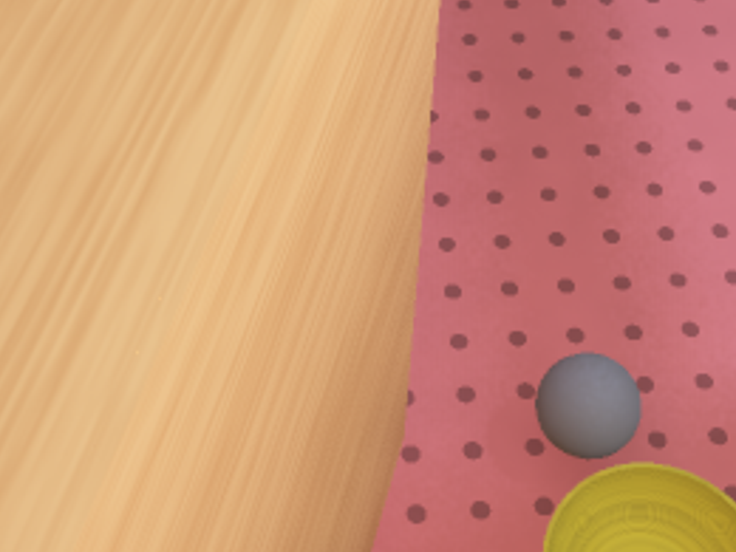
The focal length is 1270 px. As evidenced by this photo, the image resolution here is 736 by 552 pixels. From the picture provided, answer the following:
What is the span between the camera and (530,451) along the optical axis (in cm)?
83.3

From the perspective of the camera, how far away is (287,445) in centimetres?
40.0

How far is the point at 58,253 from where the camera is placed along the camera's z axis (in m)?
0.248

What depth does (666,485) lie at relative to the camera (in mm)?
790
